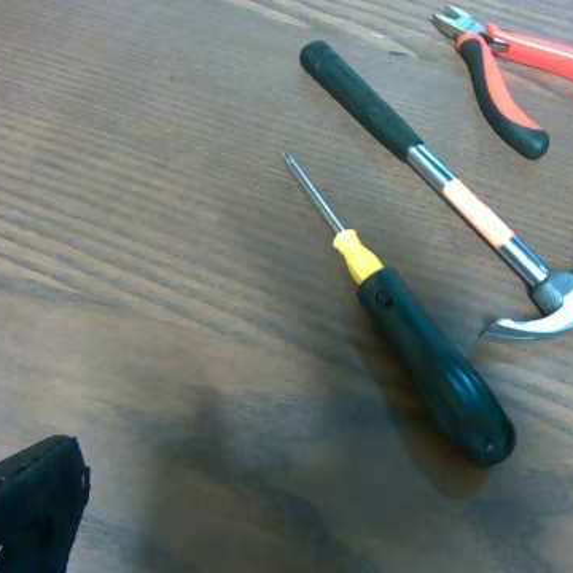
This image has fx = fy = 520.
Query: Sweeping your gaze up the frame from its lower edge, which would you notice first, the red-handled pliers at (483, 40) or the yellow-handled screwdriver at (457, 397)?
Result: The yellow-handled screwdriver.
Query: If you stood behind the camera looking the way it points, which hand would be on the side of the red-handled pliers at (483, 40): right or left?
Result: Right.
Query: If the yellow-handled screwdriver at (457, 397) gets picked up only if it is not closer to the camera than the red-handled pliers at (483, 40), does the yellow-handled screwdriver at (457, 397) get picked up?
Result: No.
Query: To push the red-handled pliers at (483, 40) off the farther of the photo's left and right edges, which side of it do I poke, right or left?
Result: Right.
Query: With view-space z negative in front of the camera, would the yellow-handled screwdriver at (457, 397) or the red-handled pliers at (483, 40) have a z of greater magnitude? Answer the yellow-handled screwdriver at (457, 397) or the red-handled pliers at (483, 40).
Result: The red-handled pliers.
